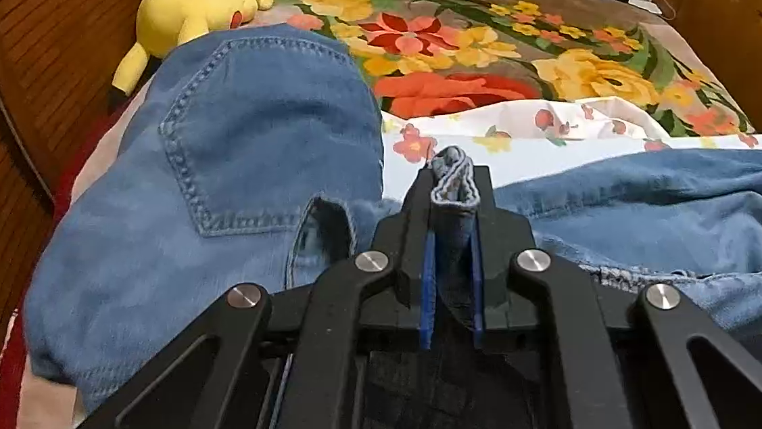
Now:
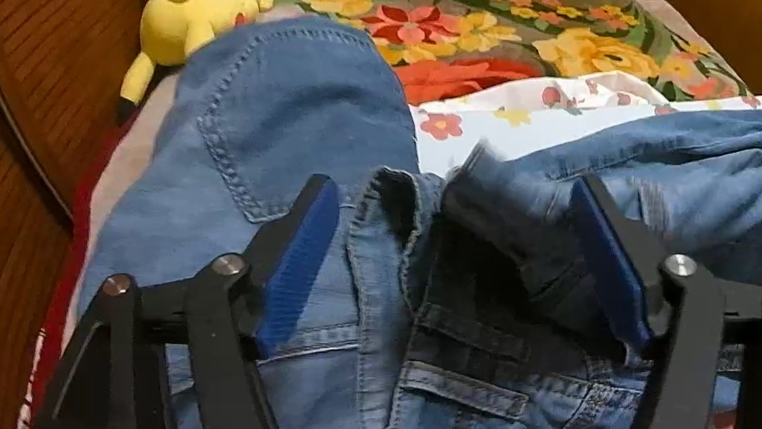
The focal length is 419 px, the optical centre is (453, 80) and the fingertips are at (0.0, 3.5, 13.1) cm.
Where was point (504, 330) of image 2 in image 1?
[446, 379]
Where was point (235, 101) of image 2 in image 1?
[199, 108]
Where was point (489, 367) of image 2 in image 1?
[425, 420]
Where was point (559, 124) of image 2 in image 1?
[540, 154]
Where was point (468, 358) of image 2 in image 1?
[401, 410]
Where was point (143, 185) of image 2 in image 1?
[104, 184]
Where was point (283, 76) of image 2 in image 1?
[251, 86]
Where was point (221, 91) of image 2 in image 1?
[185, 96]
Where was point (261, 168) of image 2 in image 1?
[219, 178]
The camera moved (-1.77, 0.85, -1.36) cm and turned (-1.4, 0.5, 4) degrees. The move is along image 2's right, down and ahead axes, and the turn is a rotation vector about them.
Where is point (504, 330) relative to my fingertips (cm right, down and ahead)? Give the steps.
Same point in image 1: (446, 379)
Lens distortion: too large to triangulate
Depth ~ 14.9 cm
Right of the camera ~ 2.1 cm
Down from the camera ~ 10.3 cm
Offset = (right, down, depth) - fingertips = (2.1, 10.3, 14.9) - (0.0, 3.5, 13.1) = (2.1, 6.8, 1.8) cm
Would closing now pinch that exact spot? no
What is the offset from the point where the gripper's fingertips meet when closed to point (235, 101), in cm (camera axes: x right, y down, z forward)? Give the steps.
Same point in image 1: (199, 108)
Lens distortion: too large to triangulate
Depth ~ 21.9 cm
Right of the camera ~ -12.6 cm
Down from the camera ~ 1.2 cm
Offset = (right, down, depth) - fingertips = (-12.6, 1.2, 21.9) - (0.0, 3.5, 13.1) = (-12.6, -2.3, 8.8) cm
Would closing now pinch that exact spot? no
